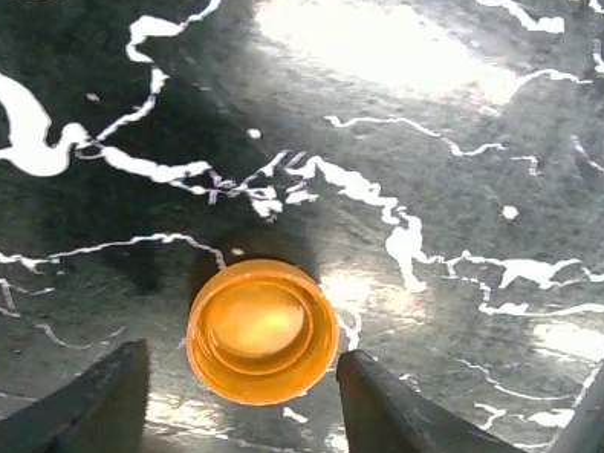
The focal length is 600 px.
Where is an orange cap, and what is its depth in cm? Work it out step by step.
Pixel: (260, 340)
Edge pixels: (187, 332), (337, 332)
Span in pixels = 337 - 187 = 150 px
Real span ~ 4.0 cm
Distance from the camera = focal length * real span / span in pixels = 600 * 4.0 / 150 = 16.0 cm
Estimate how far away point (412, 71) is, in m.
0.146
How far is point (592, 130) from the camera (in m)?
0.157
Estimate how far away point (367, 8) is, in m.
0.139
